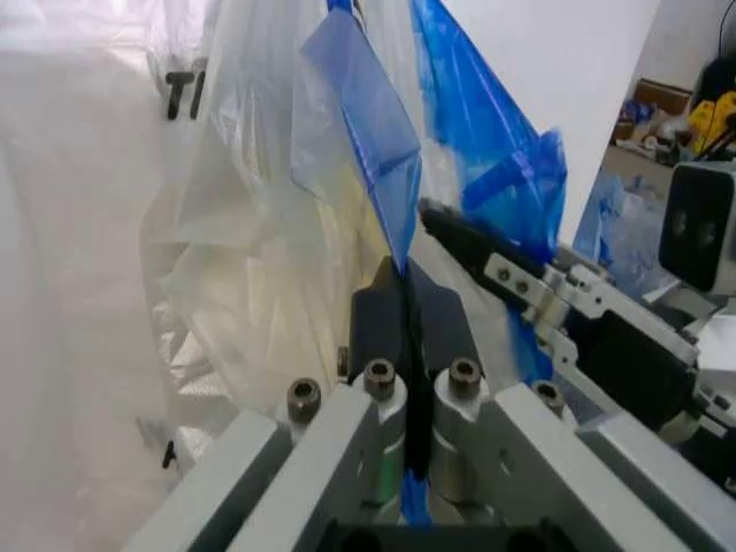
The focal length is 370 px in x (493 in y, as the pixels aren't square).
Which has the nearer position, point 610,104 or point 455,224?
point 455,224

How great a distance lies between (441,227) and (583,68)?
0.37 metres

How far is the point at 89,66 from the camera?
7.05 inches

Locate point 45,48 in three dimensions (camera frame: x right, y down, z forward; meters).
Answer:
(-0.151, -0.081, 0.177)

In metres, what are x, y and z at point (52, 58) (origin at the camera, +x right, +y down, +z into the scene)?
(-0.149, -0.078, 0.178)

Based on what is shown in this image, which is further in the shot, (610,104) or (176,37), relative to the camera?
(610,104)

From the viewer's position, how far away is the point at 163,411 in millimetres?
225

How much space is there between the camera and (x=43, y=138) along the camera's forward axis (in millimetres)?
188

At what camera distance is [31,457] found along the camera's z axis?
0.870ft

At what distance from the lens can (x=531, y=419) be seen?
6.9 centimetres

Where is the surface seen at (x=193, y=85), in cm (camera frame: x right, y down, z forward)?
(-8.6, -7.2, 18.7)

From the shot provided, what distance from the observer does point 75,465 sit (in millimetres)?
245

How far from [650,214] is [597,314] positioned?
866 mm

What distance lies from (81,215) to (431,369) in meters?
0.20

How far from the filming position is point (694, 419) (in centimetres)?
17.0

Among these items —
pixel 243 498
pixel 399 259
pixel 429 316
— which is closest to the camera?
pixel 243 498

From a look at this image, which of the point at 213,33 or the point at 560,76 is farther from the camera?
the point at 560,76

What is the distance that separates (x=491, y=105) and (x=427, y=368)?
136 mm

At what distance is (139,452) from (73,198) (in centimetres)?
11.9

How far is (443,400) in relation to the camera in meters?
0.08

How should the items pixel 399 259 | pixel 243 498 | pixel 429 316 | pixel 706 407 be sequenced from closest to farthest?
pixel 243 498
pixel 429 316
pixel 399 259
pixel 706 407

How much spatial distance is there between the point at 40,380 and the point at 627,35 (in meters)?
0.64

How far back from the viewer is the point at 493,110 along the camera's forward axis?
18.7cm
